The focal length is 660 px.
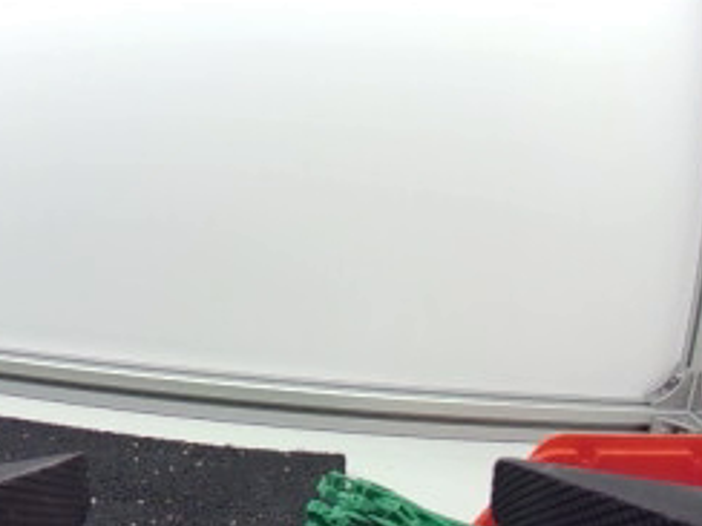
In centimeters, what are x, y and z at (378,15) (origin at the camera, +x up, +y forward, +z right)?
(23.5, 59.1, 2.9)

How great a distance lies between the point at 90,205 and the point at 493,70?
415 mm

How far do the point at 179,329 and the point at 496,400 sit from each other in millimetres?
319

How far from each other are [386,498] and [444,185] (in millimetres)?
393

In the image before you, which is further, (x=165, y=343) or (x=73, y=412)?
(x=165, y=343)

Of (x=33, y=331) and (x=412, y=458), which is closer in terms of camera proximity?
(x=412, y=458)

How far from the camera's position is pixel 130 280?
62.6 cm

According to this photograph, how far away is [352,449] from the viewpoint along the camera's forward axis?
56.5 centimetres

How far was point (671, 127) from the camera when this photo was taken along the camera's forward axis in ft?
1.994

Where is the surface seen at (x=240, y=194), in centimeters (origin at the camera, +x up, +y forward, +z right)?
(6.6, 61.5, -10.5)

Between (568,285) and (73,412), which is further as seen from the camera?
(568,285)

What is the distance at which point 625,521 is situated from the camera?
0.066m

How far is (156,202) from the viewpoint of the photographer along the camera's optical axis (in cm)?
61.4

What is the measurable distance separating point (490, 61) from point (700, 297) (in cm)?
32.1

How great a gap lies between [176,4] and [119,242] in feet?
0.798

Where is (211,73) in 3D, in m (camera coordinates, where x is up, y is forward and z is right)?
(0.183, 0.597, -0.130)

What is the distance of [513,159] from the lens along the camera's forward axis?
0.614 metres

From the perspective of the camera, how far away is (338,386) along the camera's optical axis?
0.622m

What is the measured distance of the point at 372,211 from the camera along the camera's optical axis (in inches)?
24.40

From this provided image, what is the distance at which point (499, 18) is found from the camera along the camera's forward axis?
59.3 centimetres

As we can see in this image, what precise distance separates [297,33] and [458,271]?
27.5cm
